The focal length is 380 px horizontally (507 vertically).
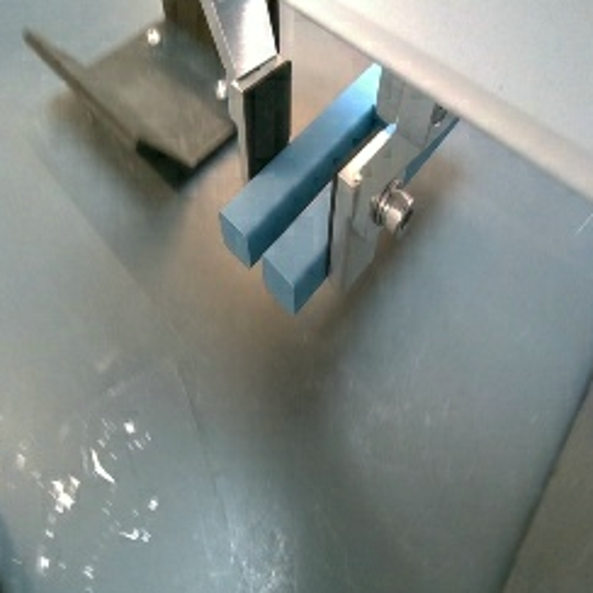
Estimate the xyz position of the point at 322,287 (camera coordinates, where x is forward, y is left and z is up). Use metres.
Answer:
(0.190, -0.013, 0.003)

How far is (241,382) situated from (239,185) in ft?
0.310

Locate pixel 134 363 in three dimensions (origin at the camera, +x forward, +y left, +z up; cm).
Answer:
(17.2, 7.4, -2.3)

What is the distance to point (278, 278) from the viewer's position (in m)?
0.131

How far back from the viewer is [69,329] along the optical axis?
0.179 metres

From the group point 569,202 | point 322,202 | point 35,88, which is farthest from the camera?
point 35,88

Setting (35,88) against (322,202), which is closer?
(322,202)

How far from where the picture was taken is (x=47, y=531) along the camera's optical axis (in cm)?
14.1

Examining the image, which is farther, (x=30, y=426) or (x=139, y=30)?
(x=139, y=30)

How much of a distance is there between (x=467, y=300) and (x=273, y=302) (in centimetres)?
9.5

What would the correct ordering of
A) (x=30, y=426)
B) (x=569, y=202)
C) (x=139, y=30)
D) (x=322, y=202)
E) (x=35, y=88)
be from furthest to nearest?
(x=139, y=30), (x=35, y=88), (x=569, y=202), (x=30, y=426), (x=322, y=202)

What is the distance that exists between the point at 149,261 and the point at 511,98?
17.8 cm

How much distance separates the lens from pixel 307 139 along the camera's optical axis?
0.496 ft

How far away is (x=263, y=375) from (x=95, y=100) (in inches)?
5.57

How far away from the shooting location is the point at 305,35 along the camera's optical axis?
0.294 meters

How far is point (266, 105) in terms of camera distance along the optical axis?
0.133 meters

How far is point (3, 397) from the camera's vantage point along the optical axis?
0.538ft

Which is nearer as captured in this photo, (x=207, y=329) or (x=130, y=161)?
(x=207, y=329)

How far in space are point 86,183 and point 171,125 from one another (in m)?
0.057

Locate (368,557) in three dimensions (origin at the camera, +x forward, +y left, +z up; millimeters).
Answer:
(138, -26, -72)

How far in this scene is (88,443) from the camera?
0.156 meters

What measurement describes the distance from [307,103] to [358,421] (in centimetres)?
16.8

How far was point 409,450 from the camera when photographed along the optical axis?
0.509 feet
